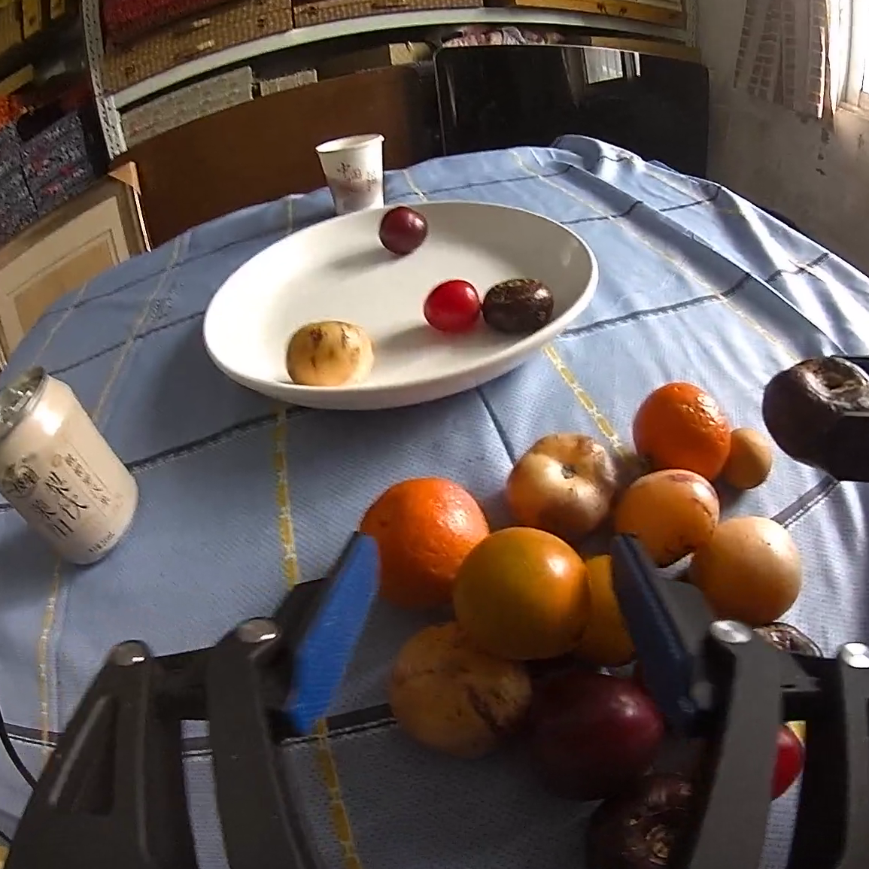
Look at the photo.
Question: After a quarter turn clockwise of the image, which of the tan fruit at <454, 695> or the orange fruit at <425, 522> lies closer to the right edge?
Answer: the orange fruit

Question: Which of the orange fruit at <425, 522> or the tan fruit at <454, 695> sits with a smaller gap to the image's lower border?
Answer: the tan fruit

Question: Compared with the tan fruit at <454, 695>, does the red tomato at <451, 308> need the focus ring turned more toward minimum focus?
Answer: no

Question: To stretch a string straight from the camera to one object, which needs the shorter string, the red tomato at <451, 308> or the tan fruit at <454, 695>?
Answer: the tan fruit

